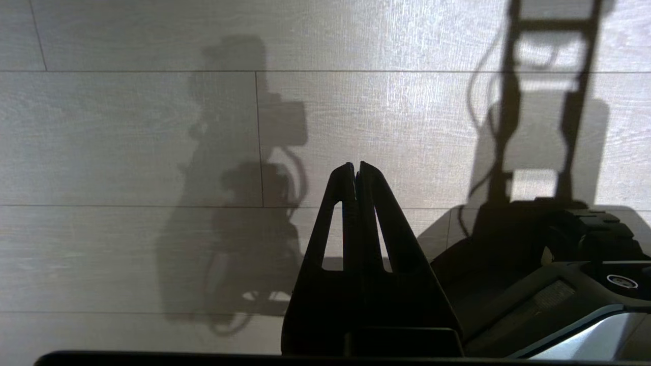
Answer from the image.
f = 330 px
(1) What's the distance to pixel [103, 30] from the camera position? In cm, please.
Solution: 42.8 centimetres.
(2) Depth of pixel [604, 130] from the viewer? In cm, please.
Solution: 44.9 centimetres.
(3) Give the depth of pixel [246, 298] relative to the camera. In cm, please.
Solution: 54.2 centimetres.
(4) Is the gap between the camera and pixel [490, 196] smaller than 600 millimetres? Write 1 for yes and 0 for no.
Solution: 1
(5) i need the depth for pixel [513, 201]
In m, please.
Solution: 0.484 metres.
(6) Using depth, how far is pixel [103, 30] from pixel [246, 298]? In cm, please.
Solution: 43.1 centimetres.
